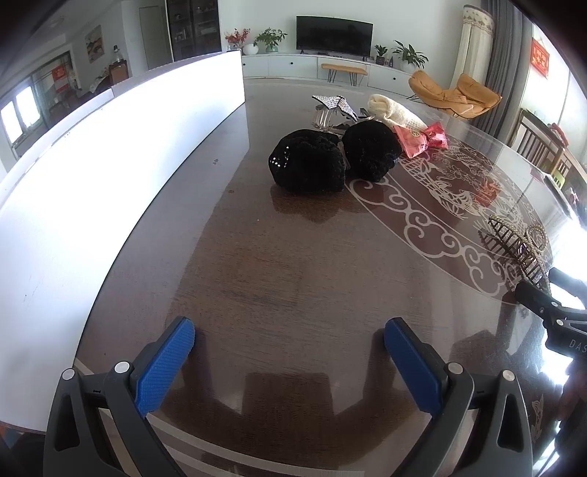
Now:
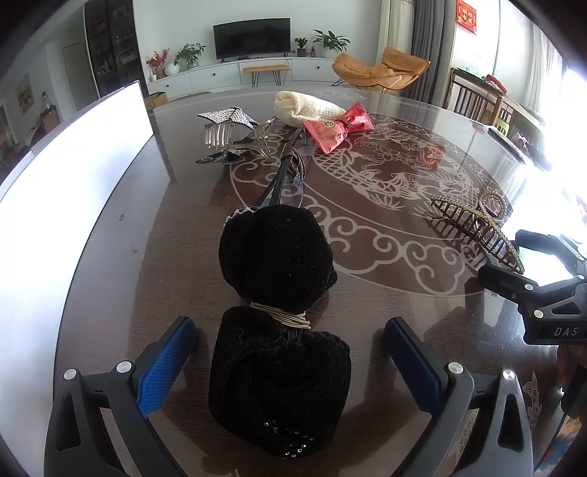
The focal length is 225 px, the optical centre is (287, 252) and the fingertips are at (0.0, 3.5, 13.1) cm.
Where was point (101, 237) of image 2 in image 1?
[190, 173]
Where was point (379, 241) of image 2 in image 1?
[446, 238]
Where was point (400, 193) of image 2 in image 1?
[465, 206]
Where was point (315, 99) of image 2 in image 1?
[405, 109]
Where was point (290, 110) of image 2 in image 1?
[383, 112]
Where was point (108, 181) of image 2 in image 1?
[203, 127]
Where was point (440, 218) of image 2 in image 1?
[492, 237]
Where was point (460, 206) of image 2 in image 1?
[511, 229]
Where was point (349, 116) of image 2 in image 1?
[431, 132]
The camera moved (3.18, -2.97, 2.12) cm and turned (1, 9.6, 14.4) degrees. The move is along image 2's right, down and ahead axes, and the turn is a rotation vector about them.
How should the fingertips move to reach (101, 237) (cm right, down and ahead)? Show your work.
Match in image 1: (190, 173)
Lens distortion: too large to triangulate
Depth by eye ≈ 16.0 cm
Right of the camera ≈ -17.8 cm
Down from the camera ≈ -1.4 cm
Offset = (right, down, depth) - fingertips = (-17.8, -1.4, 16.0) - (0.0, 3.5, 13.1) = (-17.8, -4.9, 2.9) cm
Between the fingers? no
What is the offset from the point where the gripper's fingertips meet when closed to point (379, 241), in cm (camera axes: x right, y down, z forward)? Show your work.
Match in image 1: (446, 238)
Lens distortion: too large to triangulate
Depth by eye ≈ 14.7 cm
Right of the camera ≈ 6.4 cm
Down from the camera ≈ -0.7 cm
Offset = (right, down, depth) - fingertips = (6.4, -0.7, 14.7) - (0.0, 3.5, 13.1) = (6.4, -4.2, 1.6) cm
Between the fingers? no
